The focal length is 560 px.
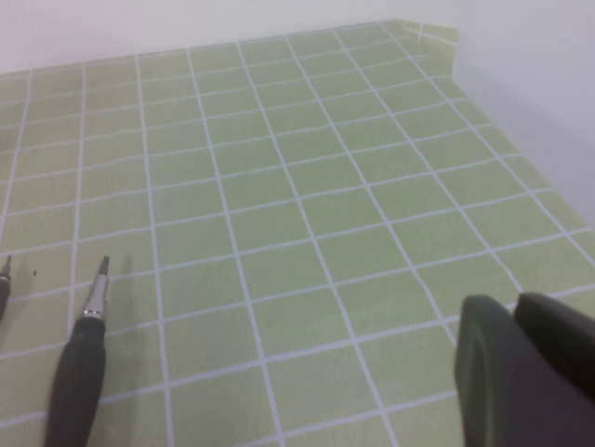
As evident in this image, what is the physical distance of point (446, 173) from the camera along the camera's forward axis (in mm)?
392

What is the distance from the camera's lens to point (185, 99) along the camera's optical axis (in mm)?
484

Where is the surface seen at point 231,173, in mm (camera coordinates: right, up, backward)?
(-46, 45, -405)

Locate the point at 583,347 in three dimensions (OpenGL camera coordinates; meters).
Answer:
(0.046, -0.018, -0.092)

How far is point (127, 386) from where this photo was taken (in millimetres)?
281

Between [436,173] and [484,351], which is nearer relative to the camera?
[484,351]

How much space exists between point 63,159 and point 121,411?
0.754 feet

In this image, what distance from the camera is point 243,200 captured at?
1.255ft

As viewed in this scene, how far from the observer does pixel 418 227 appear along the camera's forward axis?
354 mm

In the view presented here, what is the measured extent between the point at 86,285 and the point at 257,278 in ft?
0.330

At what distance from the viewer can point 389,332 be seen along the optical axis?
297 mm

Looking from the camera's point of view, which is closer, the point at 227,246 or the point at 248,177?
the point at 227,246

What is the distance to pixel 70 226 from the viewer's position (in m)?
0.372

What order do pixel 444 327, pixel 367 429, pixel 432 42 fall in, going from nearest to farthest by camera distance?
1. pixel 367 429
2. pixel 444 327
3. pixel 432 42

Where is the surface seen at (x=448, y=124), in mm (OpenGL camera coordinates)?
(118, 86, -436)

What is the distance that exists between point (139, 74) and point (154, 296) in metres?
0.274

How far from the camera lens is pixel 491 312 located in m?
0.107

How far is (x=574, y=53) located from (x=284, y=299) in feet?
1.574

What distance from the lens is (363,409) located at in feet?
0.872

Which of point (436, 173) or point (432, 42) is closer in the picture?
point (436, 173)

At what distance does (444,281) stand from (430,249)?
0.087 ft

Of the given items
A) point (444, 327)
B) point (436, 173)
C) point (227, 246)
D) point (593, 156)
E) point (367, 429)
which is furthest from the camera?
point (593, 156)

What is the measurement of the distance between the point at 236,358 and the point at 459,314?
4.75 inches
